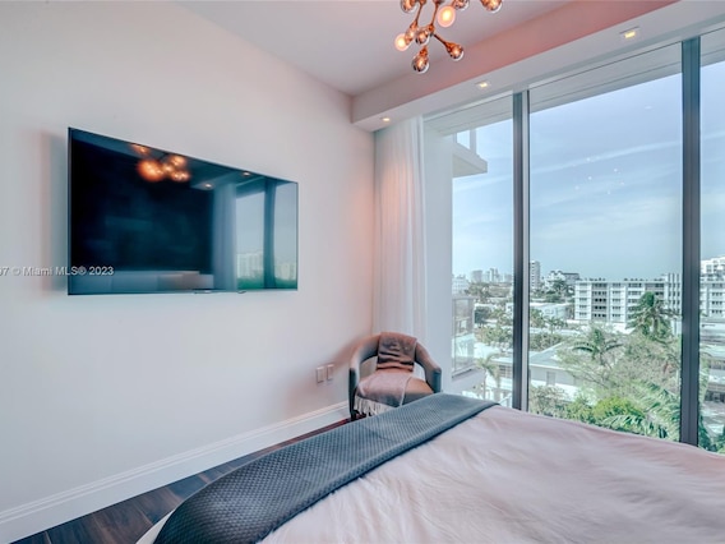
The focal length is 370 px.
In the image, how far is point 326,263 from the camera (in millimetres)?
3171

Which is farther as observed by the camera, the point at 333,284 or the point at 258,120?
the point at 333,284

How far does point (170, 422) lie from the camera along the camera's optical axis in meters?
2.22

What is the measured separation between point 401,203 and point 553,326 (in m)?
1.58

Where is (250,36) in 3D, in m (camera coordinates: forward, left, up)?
(2.56, 0.77, 1.62)

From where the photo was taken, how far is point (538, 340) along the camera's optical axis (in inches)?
114

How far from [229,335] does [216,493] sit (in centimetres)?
154

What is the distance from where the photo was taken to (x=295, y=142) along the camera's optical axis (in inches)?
116

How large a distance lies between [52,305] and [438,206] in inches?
116

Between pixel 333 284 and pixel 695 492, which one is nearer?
pixel 695 492

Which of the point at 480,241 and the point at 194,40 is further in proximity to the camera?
the point at 480,241

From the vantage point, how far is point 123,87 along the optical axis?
80.9 inches

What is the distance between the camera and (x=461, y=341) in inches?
134

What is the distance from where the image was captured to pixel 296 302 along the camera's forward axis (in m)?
2.94

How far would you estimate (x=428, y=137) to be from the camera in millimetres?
3530

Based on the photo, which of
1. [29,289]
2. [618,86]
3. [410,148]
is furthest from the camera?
[410,148]

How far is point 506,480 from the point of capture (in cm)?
116

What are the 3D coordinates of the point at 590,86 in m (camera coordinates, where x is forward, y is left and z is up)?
(2.73, -1.66, 1.35)

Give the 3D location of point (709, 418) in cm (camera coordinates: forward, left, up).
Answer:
(228, -210, -89)

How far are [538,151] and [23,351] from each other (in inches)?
136

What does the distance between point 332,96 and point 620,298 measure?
2737mm

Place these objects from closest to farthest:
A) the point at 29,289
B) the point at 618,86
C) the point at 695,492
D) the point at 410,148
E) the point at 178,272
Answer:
1. the point at 695,492
2. the point at 29,289
3. the point at 178,272
4. the point at 618,86
5. the point at 410,148

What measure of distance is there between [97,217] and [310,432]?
7.00 ft
